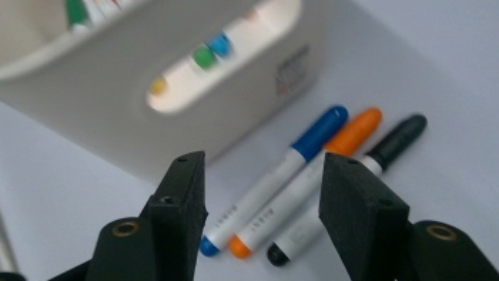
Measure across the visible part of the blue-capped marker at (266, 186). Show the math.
Real span ≈ 13.5 cm
Edges: (202, 252), (344, 108)
Span in the image = √((344 − 202)² + (252 − 108)²) = 202 px
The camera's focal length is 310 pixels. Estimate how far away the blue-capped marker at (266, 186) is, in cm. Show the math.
Depth = focal length × real span / span in the image = 310 × 13.5 / 202 = 20.7 cm
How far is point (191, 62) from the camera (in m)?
0.257
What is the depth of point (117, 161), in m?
0.172
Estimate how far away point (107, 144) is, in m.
0.147
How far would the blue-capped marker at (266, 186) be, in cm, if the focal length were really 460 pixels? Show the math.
Depth = focal length × real span / span in the image = 460 × 13.5 / 202 = 30.7 cm
